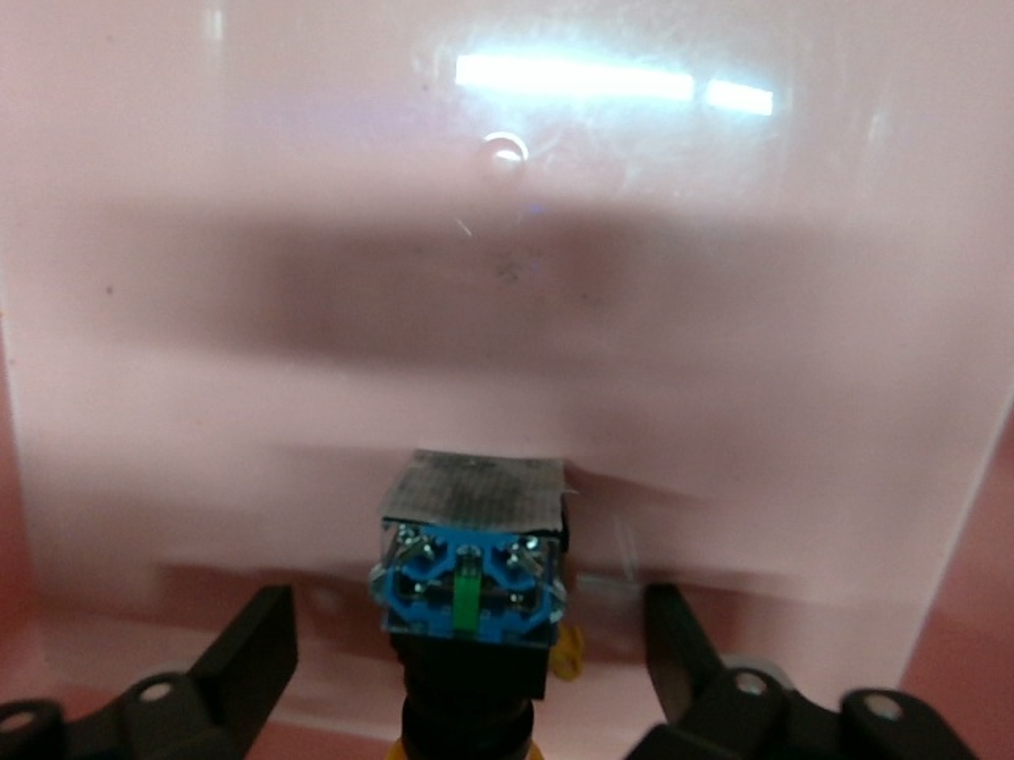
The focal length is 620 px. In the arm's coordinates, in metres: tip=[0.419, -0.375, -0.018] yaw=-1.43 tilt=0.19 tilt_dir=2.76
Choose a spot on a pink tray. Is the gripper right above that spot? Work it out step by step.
Pink tray: at (666, 317)
Spot straight below the gripper: (470, 605)
Error right in the image ≈ 0.046 m
Error up in the image ≈ 0.079 m
Image right, in the arm's axes = (cos(yaw), sin(yaw)) = (cos(-1.43), sin(-1.43)) = (0.140, -0.990)
Image up, in the arm's axes = (-sin(yaw), cos(yaw)) = (0.990, 0.140)
Move = error right * image right + error up * image up = 0.046 * (0.140, -0.990) + 0.079 * (0.990, 0.140) = (0.085, -0.034) m
Goal = tip + move = (0.419, -0.375) + (0.085, -0.034) = (0.504, -0.409) m
Length of the move = sqrt(0.085^2 + (-0.034)^2) = 0.092 m
Lined up (within 0.02 m)? 0.092 >= 0.02, so no
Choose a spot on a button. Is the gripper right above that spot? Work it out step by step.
Button: at (471, 610)
Spot straight below the gripper: (470, 605)
Error right in the image ≈ 0.007 m
Error up in the image ≈ 0.027 m
Image right, in the arm's axes = (cos(yaw), sin(yaw)) = (cos(-1.43), sin(-1.43)) = (0.140, -0.990)
Image up, in the arm's axes = (-sin(yaw), cos(yaw)) = (0.990, 0.140)
Move = error right * image right + error up * image up = 0.007 * (0.140, -0.990) + 0.027 * (0.990, 0.140) = (0.028, -0.003) m
Goal = tip + move = (0.419, -0.375) + (0.028, -0.003) = (0.447, -0.378) m
Length of the move = sqrt(0.028^2 + (-0.003)^2) = 0.028 m
Lined up (within 0.02 m)? 0.028 >= 0.02, so no
